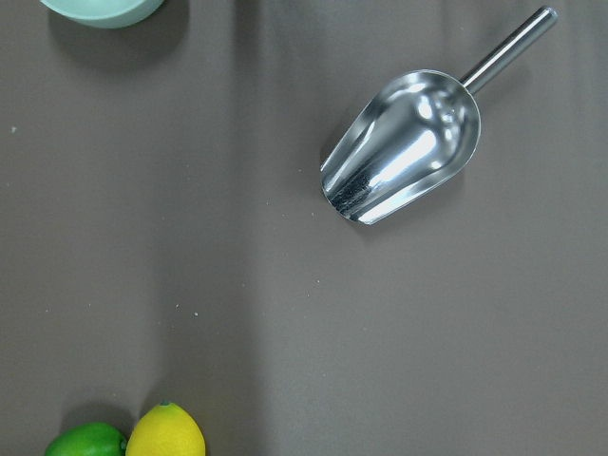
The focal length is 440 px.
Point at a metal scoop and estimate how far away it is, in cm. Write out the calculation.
Pixel: (412, 138)
Edges: (409, 73), (477, 141)
Size in pixels = √((477 - 409)² + (141 - 73)²) = 96 px
Actual size ≈ 8.1 cm
Depth = focal length × actual size / size in pixels = 440 × 8.1 / 96 = 37.1 cm
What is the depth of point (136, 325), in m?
0.41
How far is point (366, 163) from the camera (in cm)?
38.9
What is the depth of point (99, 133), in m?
0.41
